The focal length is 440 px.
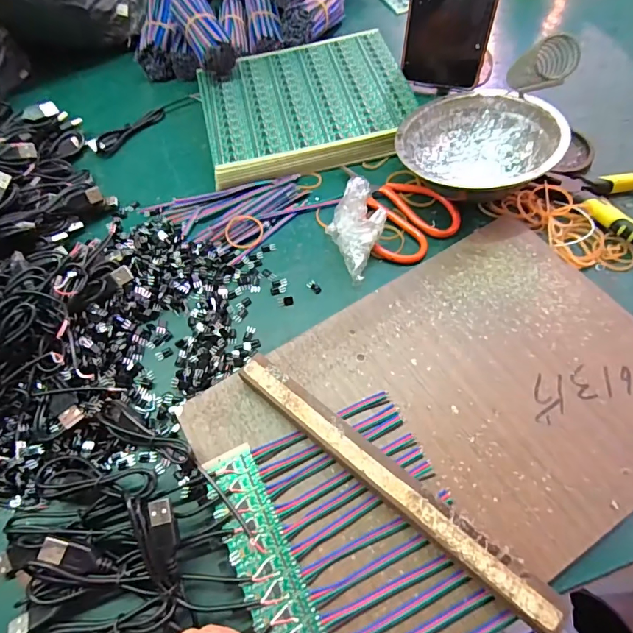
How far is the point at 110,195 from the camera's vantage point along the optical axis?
41.1 cm

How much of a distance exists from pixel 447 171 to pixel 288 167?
14.2 centimetres

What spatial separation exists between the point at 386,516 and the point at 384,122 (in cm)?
33.0

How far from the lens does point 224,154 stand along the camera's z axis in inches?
15.63

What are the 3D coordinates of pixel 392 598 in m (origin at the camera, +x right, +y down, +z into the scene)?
(0.041, 0.152, 0.235)

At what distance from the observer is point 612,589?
85.3 cm

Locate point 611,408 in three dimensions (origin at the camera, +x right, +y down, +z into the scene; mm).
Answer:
(188, 59, 278)

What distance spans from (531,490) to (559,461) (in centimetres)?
2.7

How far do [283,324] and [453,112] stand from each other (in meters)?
0.25

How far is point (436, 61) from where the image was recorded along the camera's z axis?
0.56 meters

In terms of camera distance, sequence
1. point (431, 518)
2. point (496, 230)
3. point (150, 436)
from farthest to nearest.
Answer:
point (496, 230) > point (150, 436) > point (431, 518)

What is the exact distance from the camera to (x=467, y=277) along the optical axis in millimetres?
331

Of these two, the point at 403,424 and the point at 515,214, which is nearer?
the point at 403,424

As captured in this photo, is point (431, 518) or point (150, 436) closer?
point (431, 518)

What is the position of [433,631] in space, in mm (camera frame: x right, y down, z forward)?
(61, 164, 227)

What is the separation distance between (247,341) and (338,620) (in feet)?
0.60

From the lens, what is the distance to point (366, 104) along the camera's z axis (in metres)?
0.42

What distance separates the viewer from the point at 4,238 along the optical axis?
0.35 m

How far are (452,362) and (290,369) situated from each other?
0.368ft

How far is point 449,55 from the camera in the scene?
55.7 cm

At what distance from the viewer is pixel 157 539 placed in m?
0.25

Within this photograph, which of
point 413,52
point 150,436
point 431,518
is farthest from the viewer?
point 413,52

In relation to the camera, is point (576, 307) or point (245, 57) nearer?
point (576, 307)
